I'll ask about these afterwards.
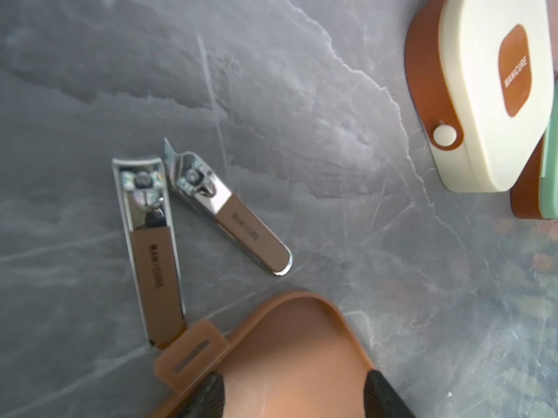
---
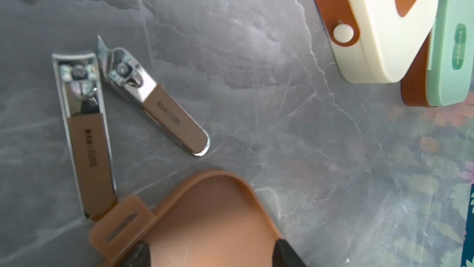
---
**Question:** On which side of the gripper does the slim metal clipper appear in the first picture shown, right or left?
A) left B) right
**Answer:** A

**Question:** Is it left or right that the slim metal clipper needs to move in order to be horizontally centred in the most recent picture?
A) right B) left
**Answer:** A

